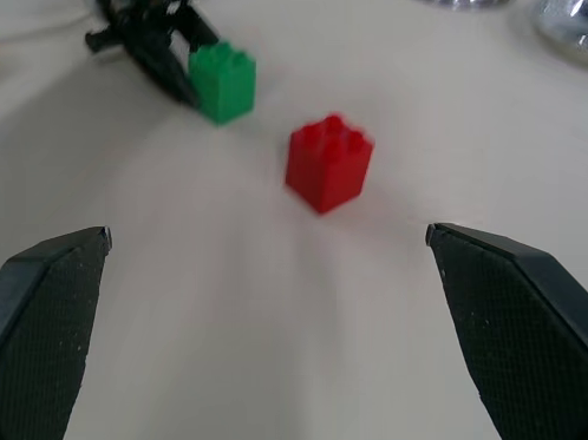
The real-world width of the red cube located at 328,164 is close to 50 millimeters.
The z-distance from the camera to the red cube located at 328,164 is 231 millimeters.
